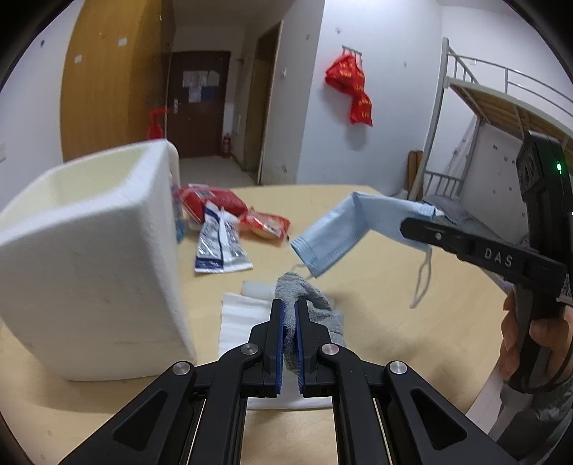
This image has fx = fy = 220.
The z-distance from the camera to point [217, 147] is 359 cm.
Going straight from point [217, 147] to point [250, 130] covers 123 cm.
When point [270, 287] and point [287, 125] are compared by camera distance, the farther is point [287, 125].
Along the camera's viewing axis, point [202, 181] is 255 cm out.
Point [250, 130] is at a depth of 267 cm.
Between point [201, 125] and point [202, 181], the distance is 155 cm.
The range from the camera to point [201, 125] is 323 cm.
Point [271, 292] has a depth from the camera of 25 cm.
